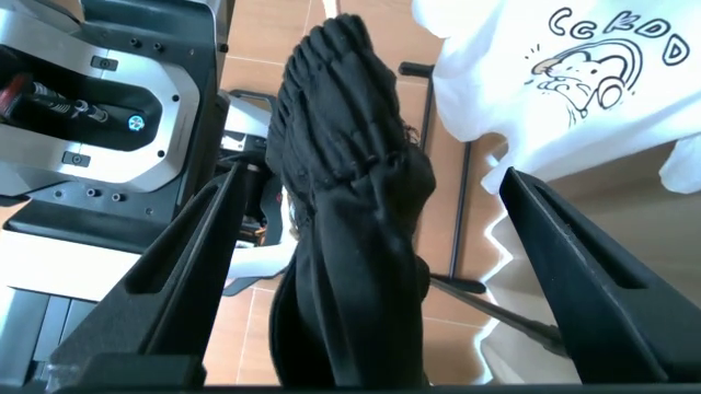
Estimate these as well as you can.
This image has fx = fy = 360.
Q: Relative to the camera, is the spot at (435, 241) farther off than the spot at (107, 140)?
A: Yes
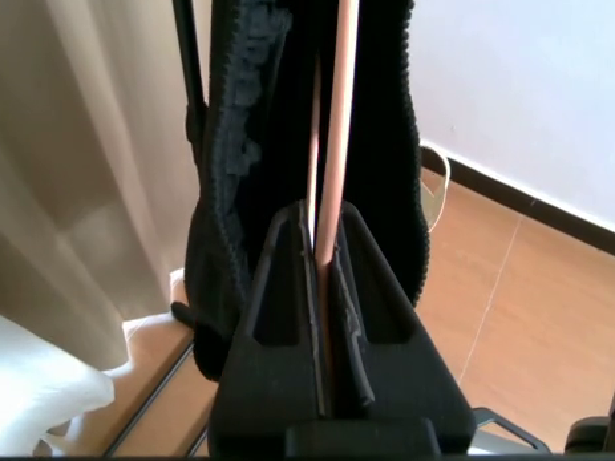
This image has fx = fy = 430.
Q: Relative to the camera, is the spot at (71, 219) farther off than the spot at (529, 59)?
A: No
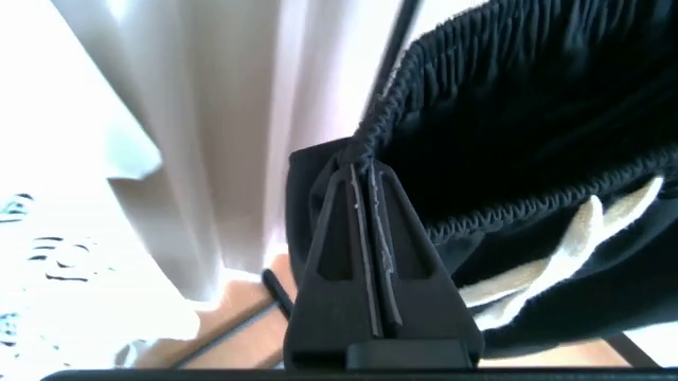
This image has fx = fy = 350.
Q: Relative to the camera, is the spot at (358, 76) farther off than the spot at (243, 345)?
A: No
